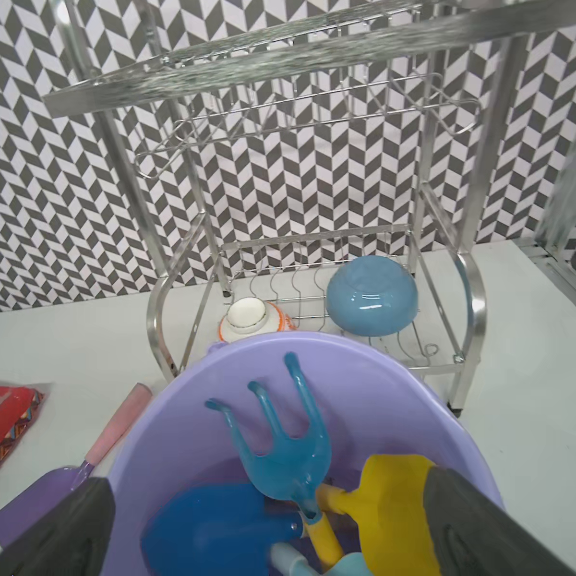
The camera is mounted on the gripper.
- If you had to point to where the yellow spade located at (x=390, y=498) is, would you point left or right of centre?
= right
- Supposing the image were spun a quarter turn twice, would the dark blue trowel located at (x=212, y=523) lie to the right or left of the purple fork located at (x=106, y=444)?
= left
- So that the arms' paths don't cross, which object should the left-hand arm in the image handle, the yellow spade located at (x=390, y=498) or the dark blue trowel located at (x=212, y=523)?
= the dark blue trowel
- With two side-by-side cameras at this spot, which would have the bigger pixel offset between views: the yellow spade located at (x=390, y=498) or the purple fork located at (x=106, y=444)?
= the yellow spade
